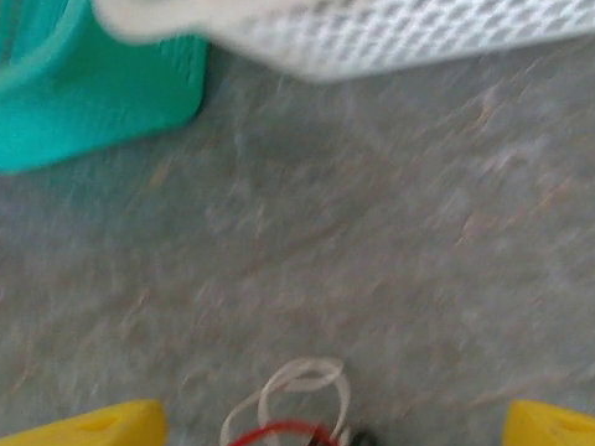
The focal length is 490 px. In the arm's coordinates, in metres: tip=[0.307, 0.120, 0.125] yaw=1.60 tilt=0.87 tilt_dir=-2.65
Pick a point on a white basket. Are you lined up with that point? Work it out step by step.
White basket: pixel (330, 13)
Where the gripper would land, going straight down: (468, 407)
Error right in the picture ≈ -0.016 m
Error up in the picture ≈ 0.129 m
Picture right, in the arm's axes = (cos(yaw), sin(yaw)) = (cos(1.60), sin(1.60)) = (-0.029, 1.000)
Picture up, in the arm's axes = (-sin(yaw), cos(yaw)) = (-1.000, -0.029)
Move = error right * picture right + error up * picture up = -0.016 * (-0.029, 1.000) + 0.129 * (-1.000, -0.029) = (-0.129, -0.020) m
New position = tip + move = (0.307, 0.120) + (-0.129, -0.020) = (0.178, 0.100) m
Length of the move = sqrt((-0.129)^2 + (-0.020)^2) = 0.131 m
Lined up (within 0.02 m)? 0.131 >= 0.02, so no
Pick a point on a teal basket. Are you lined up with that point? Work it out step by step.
Teal basket: pixel (35, 89)
Where the gripper would land, going straight down: (468, 407)
Error right in the picture ≈ -0.138 m
Error up in the picture ≈ 0.123 m
Picture right, in the arm's axes = (cos(yaw), sin(yaw)) = (cos(1.60), sin(1.60)) = (-0.029, 1.000)
Picture up, in the arm's axes = (-sin(yaw), cos(yaw)) = (-1.000, -0.029)
Move = error right * picture right + error up * picture up = -0.138 * (-0.029, 1.000) + 0.123 * (-1.000, -0.029) = (-0.119, -0.142) m
New position = tip + move = (0.307, 0.120) + (-0.119, -0.142) = (0.188, -0.022) m
Length of the move = sqrt((-0.119)^2 + (-0.142)^2) = 0.185 m
Lined up (within 0.02 m)? 0.185 >= 0.02, so no
